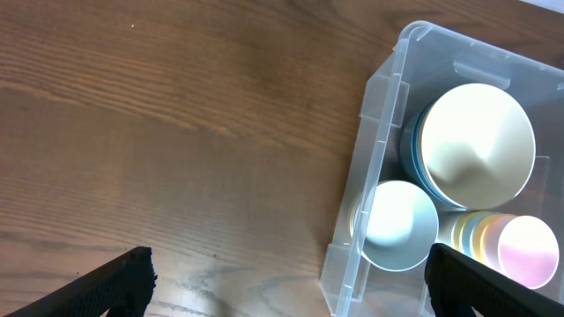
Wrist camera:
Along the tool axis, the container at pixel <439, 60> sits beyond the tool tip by 34 centimetres.
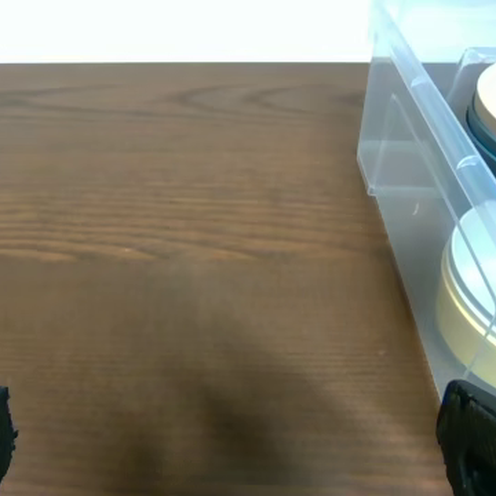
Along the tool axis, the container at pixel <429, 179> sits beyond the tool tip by 18 centimetres.
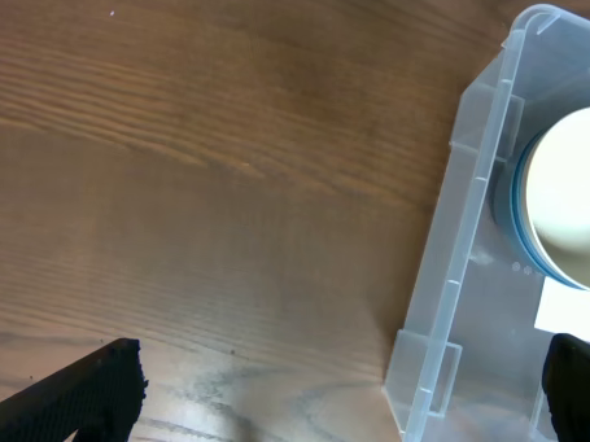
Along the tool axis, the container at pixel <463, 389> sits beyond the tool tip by 25 centimetres.
